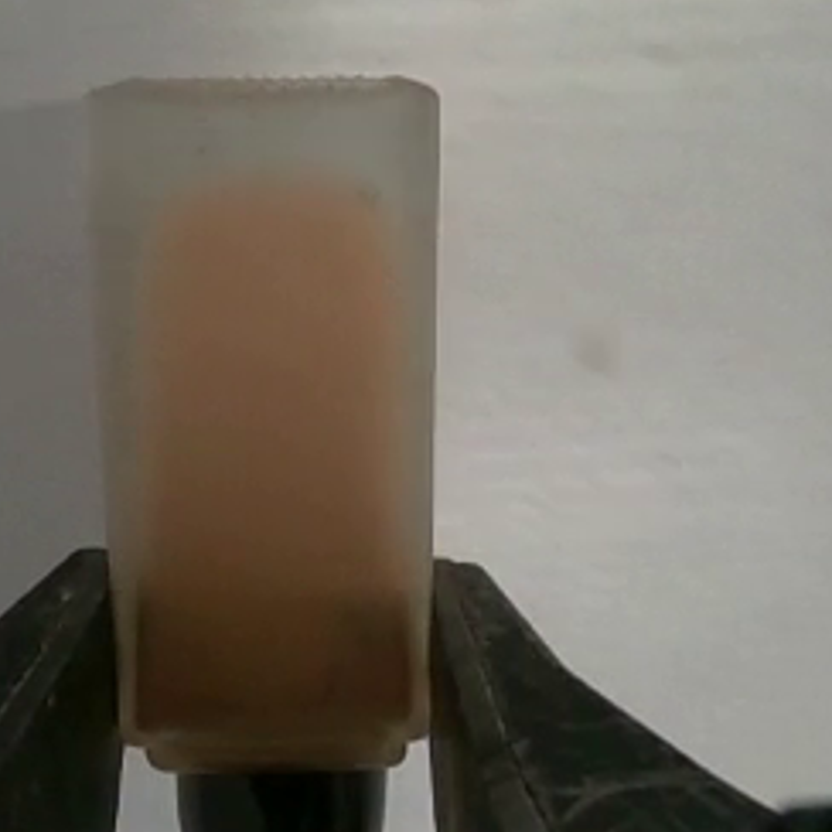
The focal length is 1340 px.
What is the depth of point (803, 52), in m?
0.184
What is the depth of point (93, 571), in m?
0.138
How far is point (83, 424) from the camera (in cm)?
18.3
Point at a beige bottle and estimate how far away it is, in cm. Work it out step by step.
Position in the image: (260, 206)
Opposite edges: (264, 83), (264, 768)
Apparent span = 768 - 83 = 685 px
Physical span ≈ 6.7 cm
Distance = focal length · physical span / apparent span = 1340 · 6.7 / 685 = 13.1 cm
